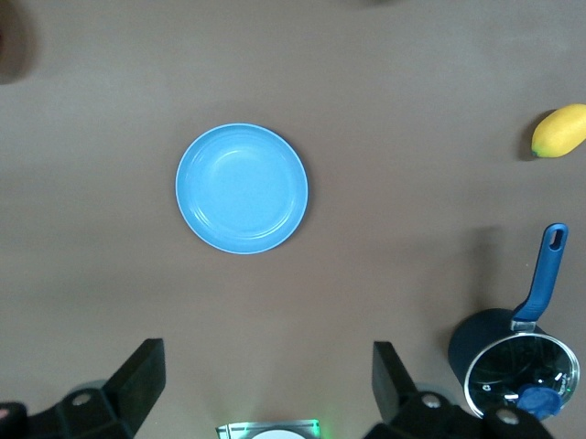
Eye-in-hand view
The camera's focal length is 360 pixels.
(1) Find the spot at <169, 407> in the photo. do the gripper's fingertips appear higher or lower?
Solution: Higher
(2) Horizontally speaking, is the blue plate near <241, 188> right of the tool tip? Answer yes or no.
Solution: No
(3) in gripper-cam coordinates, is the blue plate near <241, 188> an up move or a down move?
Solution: Up
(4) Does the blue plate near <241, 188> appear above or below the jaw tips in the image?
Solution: Above
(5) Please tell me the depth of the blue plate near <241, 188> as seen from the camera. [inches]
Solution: 21.7 inches
